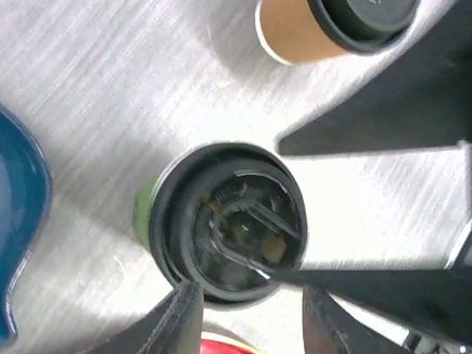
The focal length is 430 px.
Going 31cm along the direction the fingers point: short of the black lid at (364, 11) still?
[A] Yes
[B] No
[B]

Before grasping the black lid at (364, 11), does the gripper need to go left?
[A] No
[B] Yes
[A]

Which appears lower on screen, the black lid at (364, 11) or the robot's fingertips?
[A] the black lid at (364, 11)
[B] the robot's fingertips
[B]

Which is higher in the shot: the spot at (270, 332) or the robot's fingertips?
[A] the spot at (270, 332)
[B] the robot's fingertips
[B]

